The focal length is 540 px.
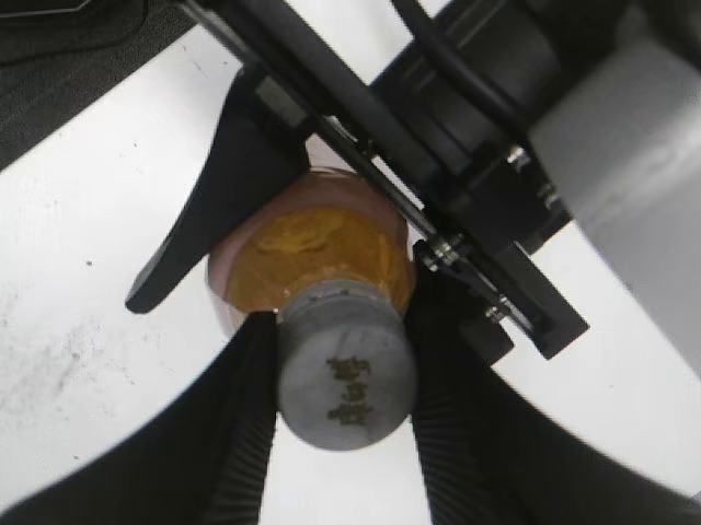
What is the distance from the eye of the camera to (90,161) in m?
0.295

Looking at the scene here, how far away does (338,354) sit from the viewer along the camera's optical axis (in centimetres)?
10.4

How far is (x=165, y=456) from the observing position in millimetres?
69

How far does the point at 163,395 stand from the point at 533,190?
0.299 meters

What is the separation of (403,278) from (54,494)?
10.3 cm

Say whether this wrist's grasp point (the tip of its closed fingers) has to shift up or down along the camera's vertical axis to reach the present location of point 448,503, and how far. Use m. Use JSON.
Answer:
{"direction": "down", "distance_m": 0.019}

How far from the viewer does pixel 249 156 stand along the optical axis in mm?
127

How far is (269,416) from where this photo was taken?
4.26 inches

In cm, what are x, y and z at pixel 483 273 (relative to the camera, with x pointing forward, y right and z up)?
(16.0, 3.9, -0.9)

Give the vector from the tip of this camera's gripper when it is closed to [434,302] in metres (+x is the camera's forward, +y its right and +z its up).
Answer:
(0.056, 0.028, 0.006)

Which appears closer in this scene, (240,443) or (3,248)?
(240,443)

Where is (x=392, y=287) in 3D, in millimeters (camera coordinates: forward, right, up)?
(145, 11, -12)

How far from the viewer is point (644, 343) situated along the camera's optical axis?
41.3 cm

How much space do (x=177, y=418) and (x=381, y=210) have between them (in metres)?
0.088

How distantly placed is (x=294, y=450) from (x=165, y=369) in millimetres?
109

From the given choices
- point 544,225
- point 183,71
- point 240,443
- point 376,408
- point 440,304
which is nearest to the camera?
point 240,443

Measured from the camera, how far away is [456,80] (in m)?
0.120

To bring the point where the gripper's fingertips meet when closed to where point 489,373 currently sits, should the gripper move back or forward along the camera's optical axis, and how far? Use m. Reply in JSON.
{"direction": "back", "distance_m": 0.030}

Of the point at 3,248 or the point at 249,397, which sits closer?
the point at 249,397

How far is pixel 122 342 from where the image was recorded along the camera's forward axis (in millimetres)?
331

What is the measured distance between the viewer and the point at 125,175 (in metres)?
0.301

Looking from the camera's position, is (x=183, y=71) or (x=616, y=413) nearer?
(x=183, y=71)

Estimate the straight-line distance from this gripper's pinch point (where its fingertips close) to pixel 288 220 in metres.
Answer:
0.041

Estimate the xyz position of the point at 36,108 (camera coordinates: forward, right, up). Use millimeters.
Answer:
(938, -547, 232)

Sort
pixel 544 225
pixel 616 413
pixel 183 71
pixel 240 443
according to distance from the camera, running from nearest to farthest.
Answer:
pixel 240 443 < pixel 544 225 < pixel 183 71 < pixel 616 413

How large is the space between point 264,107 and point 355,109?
23mm

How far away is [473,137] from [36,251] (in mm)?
275
